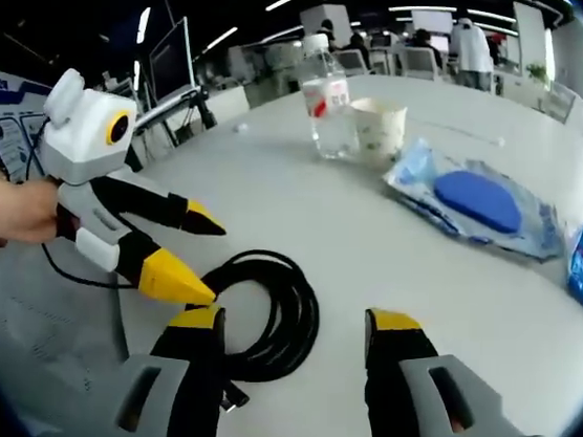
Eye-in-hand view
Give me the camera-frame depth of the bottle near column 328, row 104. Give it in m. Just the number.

0.247

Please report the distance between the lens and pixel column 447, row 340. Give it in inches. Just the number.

4.1

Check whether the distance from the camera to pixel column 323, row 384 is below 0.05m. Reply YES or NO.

NO.

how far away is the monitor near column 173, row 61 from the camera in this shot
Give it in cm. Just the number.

49.4

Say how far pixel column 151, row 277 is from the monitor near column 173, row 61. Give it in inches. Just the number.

28.3

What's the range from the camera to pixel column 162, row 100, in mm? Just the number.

635

